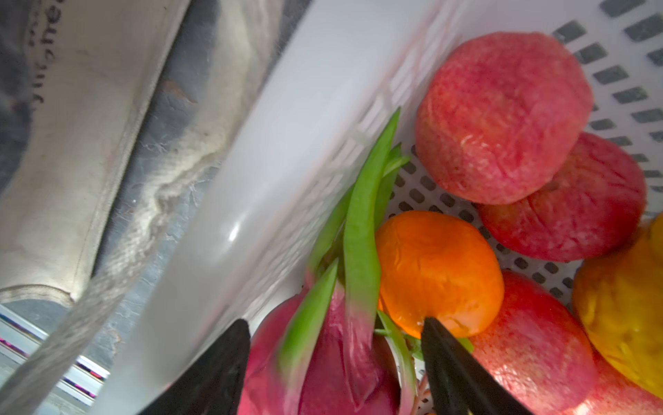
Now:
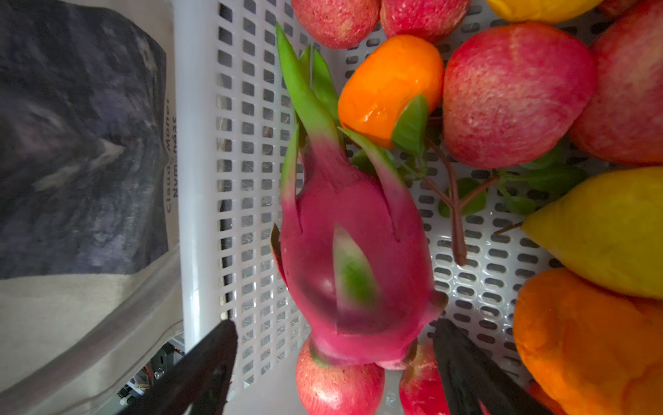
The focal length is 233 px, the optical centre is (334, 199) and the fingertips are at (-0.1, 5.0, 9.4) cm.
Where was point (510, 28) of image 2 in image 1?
[572, 332]
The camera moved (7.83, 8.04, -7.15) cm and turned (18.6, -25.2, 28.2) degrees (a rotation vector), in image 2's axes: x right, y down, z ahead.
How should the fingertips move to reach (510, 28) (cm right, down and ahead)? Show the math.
Same point in image 1: (572, 332)
Lens distortion: small
With the camera's turn undone = (572, 332) rotated by (-18.6, 25.2, -28.2) degrees = (1513, 309)
Disparity in x = 1513 - 510 = 1003 px
Pixels from centre = 1513 - 334 = 1179 px
Depth = (focal length * move right - pixels from centre * move ahead) / disparity = (233 * 7.83 - 1179 * (-7.15)) / 1003 = (1824.39 - (-8429.85)) / 1003 = 10254.24 / 1003 = 10.2 cm
Right of the camera ≈ 7.7 cm
Down from the camera ≈ -7.0 cm
From the fingertips = (right, down, depth) - fingertips = (7.7, -7.0, 10.2) - (-0.1, 5.0, 9.4) = (7.8, -12.0, 0.8) cm
Would the fingertips close on that exact spot? no
